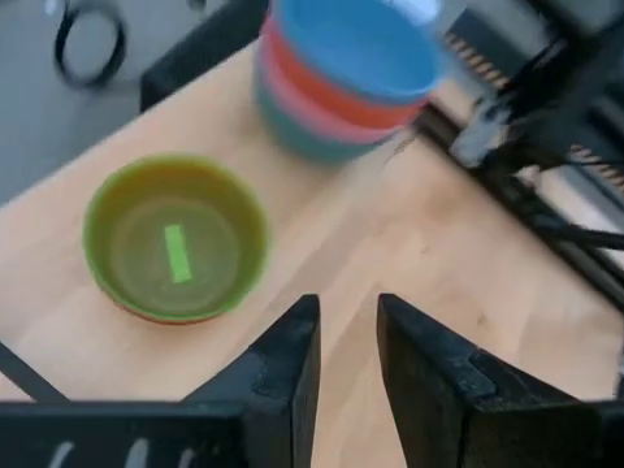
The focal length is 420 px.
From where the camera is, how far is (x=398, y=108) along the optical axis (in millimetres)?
327

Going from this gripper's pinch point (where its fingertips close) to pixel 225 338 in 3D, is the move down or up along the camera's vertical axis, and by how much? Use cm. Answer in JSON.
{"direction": "down", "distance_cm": 6.1}

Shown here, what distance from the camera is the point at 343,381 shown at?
503 millimetres

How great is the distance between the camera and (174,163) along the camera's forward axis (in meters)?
0.31

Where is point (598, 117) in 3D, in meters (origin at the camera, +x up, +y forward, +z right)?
(0.248, 0.888, 0.612)

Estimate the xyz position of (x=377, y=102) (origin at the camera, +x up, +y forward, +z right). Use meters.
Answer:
(0.099, 0.316, 0.049)

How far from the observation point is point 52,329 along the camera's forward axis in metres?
0.29

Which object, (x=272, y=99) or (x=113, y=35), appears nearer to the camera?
(x=272, y=99)

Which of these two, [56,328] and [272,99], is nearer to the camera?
[56,328]

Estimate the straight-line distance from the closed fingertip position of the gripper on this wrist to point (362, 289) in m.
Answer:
0.46

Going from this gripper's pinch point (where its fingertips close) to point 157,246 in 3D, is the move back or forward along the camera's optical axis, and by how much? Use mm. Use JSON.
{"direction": "forward", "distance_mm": 211}

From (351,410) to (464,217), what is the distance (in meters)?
0.37

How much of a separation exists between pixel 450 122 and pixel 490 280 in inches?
11.61

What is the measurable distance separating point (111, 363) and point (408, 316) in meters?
0.27

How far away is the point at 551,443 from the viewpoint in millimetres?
41

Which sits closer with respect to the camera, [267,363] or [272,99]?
[267,363]

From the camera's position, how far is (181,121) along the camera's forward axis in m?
0.39

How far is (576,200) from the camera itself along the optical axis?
2.722 feet

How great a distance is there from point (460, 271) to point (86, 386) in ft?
1.72

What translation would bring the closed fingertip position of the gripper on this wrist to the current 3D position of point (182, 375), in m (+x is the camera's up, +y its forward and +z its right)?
(-0.082, 0.195, -0.105)

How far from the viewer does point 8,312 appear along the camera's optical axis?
0.927 ft

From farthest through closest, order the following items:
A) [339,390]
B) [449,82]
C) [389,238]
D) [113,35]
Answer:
[113,35], [449,82], [389,238], [339,390]

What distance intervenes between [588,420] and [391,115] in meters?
0.32

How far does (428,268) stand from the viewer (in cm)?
62.0

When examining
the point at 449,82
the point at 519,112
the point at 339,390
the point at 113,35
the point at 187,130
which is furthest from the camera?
the point at 113,35

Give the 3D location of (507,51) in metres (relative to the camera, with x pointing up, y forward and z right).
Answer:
(0.395, 0.905, 0.423)

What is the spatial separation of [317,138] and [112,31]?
4.991 ft
